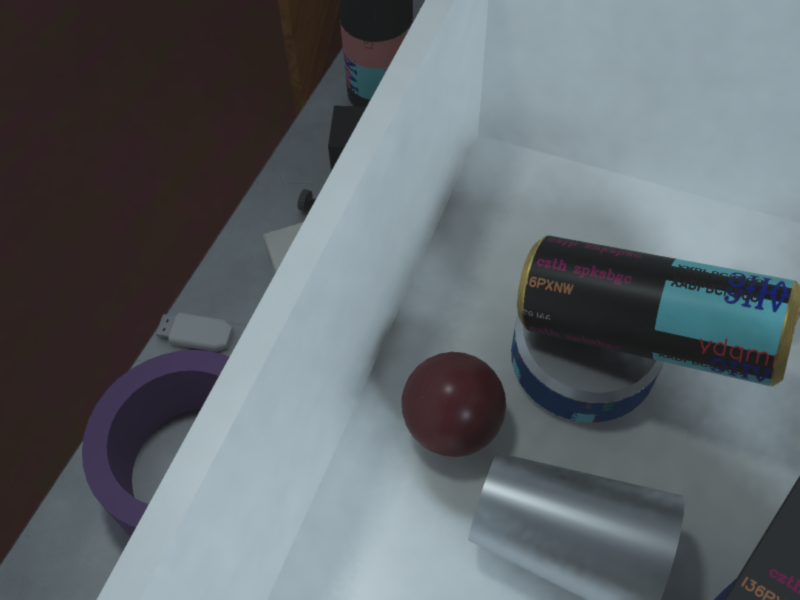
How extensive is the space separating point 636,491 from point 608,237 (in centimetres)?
19.9

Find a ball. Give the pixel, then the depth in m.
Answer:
[453,404], 0.465 m

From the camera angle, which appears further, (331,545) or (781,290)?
(331,545)

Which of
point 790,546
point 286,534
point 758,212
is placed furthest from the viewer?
point 758,212

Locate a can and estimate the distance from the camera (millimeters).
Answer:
[660, 308], 443 millimeters

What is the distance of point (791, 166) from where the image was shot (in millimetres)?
551

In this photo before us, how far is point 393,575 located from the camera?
474 millimetres

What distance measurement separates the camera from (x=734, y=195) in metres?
0.589

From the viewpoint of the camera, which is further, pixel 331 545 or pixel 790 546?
pixel 331 545

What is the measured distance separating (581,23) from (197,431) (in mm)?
331

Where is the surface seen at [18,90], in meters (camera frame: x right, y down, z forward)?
(-0.636, -0.349, 1.513)

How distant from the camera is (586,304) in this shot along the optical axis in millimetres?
458

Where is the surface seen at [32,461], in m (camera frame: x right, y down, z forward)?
(-0.471, 0.207, 1.165)

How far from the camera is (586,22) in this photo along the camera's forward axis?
20.50 inches

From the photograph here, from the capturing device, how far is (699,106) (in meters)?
0.540

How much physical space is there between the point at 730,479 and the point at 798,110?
212 millimetres

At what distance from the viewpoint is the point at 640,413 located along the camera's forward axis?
20.44 inches

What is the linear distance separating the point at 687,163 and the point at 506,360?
178 millimetres

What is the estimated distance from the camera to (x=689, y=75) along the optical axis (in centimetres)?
52.4
